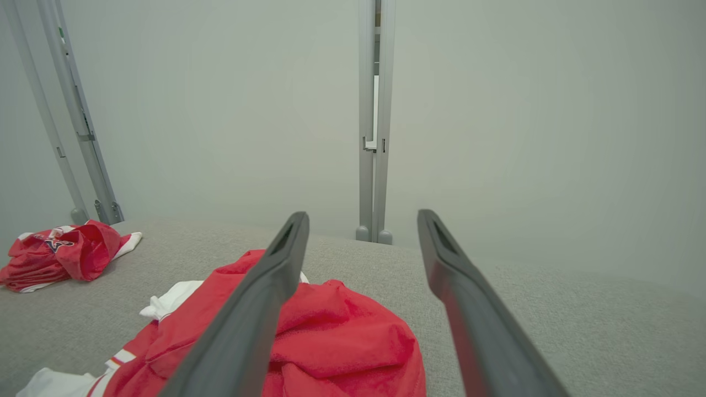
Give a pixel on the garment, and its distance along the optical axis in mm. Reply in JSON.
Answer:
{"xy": [342, 330], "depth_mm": 252}

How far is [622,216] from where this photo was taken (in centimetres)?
61.9

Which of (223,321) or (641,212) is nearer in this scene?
(223,321)

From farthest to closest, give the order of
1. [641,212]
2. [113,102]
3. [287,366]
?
[113,102] > [641,212] > [287,366]

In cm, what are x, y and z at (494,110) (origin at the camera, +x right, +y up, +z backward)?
(32.2, 19.6, -61.4)

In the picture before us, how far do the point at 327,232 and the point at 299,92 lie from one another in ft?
1.361

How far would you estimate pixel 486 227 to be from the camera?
0.709 meters

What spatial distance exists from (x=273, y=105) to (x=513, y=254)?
2.494ft

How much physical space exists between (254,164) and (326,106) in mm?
292

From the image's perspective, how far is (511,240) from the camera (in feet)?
2.305

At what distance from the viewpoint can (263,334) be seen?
0.222ft

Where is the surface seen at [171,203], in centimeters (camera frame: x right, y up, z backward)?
(-65.1, -2.4, -96.8)

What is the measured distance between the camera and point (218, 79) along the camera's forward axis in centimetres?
76.8

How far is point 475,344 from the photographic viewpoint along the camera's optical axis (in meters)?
0.060

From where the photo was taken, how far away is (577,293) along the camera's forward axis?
1.142 feet

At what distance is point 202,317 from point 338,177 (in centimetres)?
58.4

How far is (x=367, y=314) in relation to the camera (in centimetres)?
28.1

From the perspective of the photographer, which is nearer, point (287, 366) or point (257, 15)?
point (287, 366)
